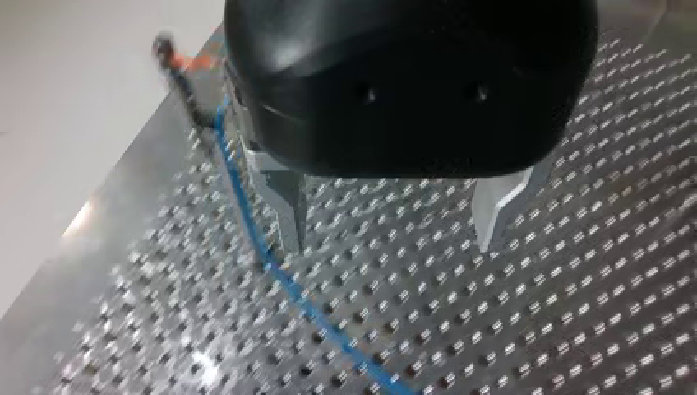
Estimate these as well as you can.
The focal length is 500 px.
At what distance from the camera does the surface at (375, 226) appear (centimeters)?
It's about 34.9 centimeters away.
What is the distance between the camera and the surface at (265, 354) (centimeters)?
30.4 centimeters from the camera.
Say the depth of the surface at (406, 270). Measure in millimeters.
The depth is 331 millimeters.
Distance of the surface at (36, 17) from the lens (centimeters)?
Close to 48.4 centimeters.
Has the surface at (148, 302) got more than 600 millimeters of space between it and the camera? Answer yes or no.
No.
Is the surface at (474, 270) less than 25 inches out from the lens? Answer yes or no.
Yes.
